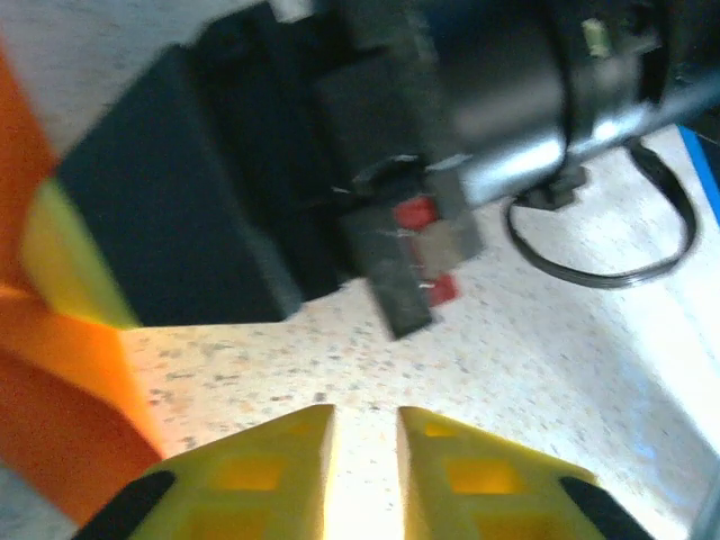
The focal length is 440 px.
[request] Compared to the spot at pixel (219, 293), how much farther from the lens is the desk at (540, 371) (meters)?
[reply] 0.143 meters.
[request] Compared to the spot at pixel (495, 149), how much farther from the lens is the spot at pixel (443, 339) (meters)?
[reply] 0.108 meters.
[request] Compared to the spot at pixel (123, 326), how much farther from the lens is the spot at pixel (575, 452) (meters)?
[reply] 0.140 meters.
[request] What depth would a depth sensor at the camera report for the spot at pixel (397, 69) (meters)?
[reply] 0.065 meters.
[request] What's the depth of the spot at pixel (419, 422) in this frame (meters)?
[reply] 0.080 meters.
